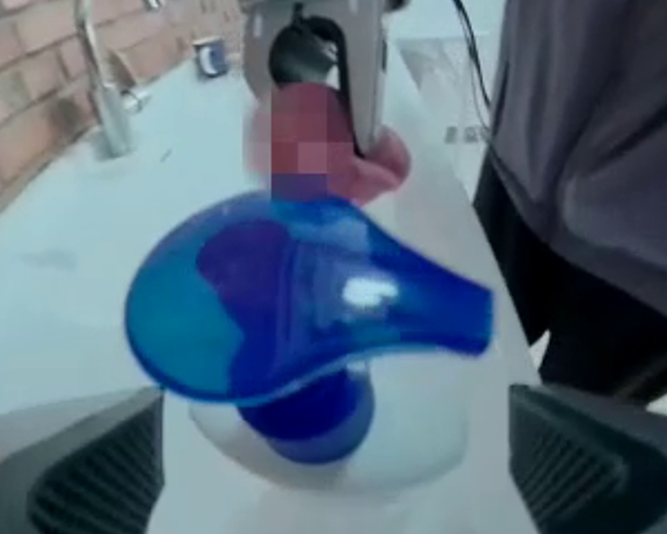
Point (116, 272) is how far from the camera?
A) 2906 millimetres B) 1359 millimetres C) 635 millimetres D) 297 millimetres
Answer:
D
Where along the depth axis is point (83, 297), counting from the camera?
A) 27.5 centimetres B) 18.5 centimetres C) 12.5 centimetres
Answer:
A
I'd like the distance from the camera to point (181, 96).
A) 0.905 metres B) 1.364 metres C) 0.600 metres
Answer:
C
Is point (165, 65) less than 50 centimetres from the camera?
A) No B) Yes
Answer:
A
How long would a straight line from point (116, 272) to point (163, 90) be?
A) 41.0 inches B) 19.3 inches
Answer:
B
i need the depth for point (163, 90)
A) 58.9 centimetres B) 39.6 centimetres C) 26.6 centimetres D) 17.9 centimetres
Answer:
A
